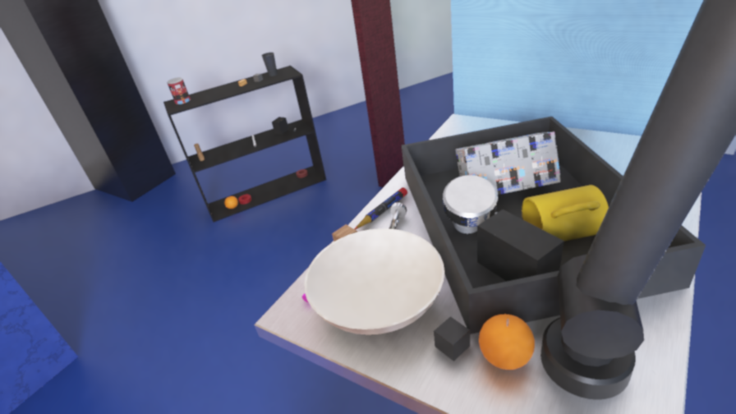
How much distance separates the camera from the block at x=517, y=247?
Approx. 60.3 centimeters.
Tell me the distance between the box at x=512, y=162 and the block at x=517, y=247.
Approx. 21.8 centimeters.
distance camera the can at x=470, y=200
Approx. 71.5 centimeters.
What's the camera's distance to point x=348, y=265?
Approx. 70.1 centimeters.
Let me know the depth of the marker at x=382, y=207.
Approx. 82.1 centimeters.
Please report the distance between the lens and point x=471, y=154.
Approx. 76.5 centimeters.
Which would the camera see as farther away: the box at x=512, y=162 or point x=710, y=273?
Point x=710, y=273.
